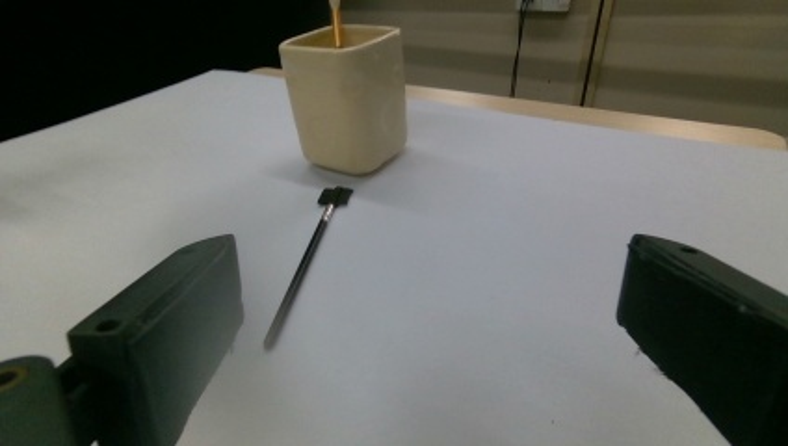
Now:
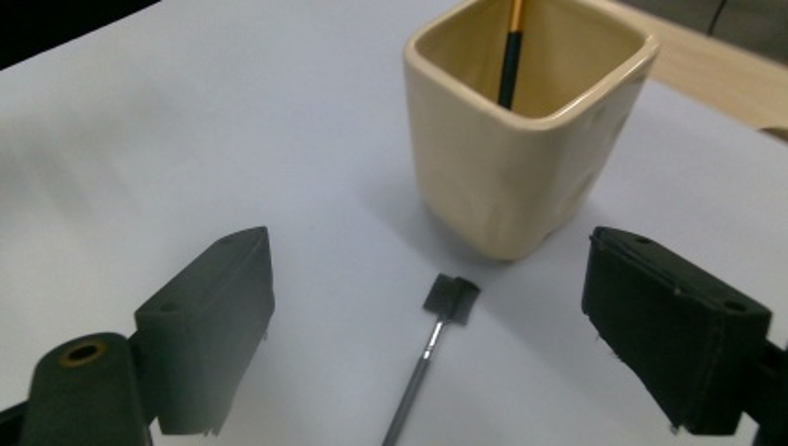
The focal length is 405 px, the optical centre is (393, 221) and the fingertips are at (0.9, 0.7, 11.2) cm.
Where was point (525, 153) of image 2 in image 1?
[347, 67]
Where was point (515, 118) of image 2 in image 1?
[338, 49]
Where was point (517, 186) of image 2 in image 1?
[351, 95]
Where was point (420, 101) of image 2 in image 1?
[293, 69]
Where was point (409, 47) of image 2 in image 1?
[283, 44]
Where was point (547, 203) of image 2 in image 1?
[373, 113]
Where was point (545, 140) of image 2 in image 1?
[354, 57]
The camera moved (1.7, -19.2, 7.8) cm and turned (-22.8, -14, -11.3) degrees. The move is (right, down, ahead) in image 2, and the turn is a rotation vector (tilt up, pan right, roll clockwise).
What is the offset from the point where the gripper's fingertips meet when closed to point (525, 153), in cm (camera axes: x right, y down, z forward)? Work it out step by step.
In image 1: (347, 67)
Lens distortion: small
Corrected for the turn = (347, 67) rotated by (22.8, 14, 11.3) degrees = (509, -166)
Shift in y = -166 - 153 = -319 px
Pixels from centre = -166 - 221 = -387 px
Depth = (focal length · move down - pixels from centre · move ahead) / shift = (405 · (-19.2) - (-387) · 7.8) / (-319) = (-7776 - (-3018.6)) / (-319) = -4757.4 / (-319) = 14.9 cm
Right of the camera = (x - centre x) · depth / focal length = (525 - 393) · 14.9 / 405 = 4.9 cm
Down from the camera = (y - centre y) · depth / focal length = (153 - 221) · 14.9 / 405 = -2.5 cm
From the fingertips = (right, down, depth) - fingertips = (4.9, -2.5, 14.9) - (0.9, 0.7, 11.2) = (4.0, -3.2, 3.7) cm
Between the fingers? no
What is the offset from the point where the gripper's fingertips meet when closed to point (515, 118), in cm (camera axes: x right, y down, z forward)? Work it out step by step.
In image 1: (338, 49)
Lens distortion: small
Corrected for the turn = (338, 49) rotated by (22.8, 14, 11.3) degrees = (503, -198)
Shift in y = -198 - 118 = -316 px
Pixels from centre = -198 - 221 = -419 px
Depth = (focal length · move down - pixels from centre · move ahead) / shift = (405 · (-19.2) - (-419) · 7.8) / (-316) = (-7776 - (-3268.2)) / (-316) = -4507.8 / (-316) = 14.3 cm
Right of the camera = (x - centre x) · depth / focal length = (515 - 393) · 14.3 / 405 = 4.3 cm
Down from the camera = (y - centre y) · depth / focal length = (118 - 221) · 14.3 / 405 = -3.6 cm
From the fingertips = (right, down, depth) - fingertips = (4.3, -3.6, 14.3) - (0.9, 0.7, 11.2) = (3.4, -4.3, 3.1) cm
Between the fingers? no
